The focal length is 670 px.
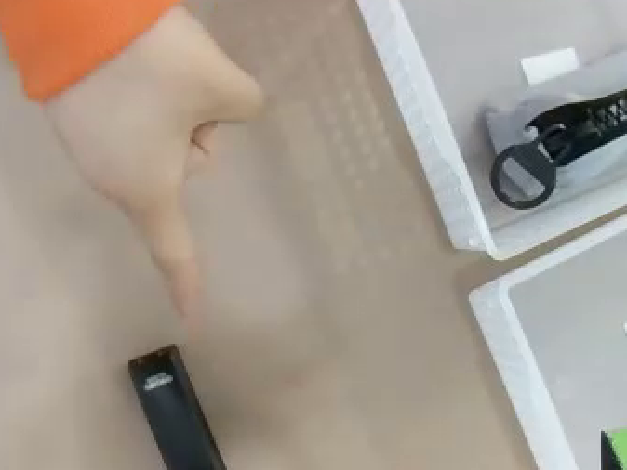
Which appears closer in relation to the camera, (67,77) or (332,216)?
(67,77)

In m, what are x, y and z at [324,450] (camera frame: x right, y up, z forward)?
(0.006, -0.143, 0.433)

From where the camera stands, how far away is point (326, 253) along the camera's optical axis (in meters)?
0.451

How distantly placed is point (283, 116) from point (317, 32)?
0.070 meters

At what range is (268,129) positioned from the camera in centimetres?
45.0

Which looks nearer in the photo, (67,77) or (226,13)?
(67,77)

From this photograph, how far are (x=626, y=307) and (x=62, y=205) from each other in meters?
0.436

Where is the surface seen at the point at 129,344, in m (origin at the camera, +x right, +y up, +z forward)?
(-0.115, -0.066, 0.403)

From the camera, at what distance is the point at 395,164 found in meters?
0.477

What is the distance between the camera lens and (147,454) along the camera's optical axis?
0.395 m

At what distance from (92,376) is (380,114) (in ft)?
0.876

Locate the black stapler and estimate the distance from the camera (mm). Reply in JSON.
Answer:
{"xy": [177, 422], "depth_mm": 364}

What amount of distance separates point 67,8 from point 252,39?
0.217 meters

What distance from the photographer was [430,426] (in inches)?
17.97

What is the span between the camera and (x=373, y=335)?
453mm

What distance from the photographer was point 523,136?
0.465m

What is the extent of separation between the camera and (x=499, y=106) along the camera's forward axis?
0.493m
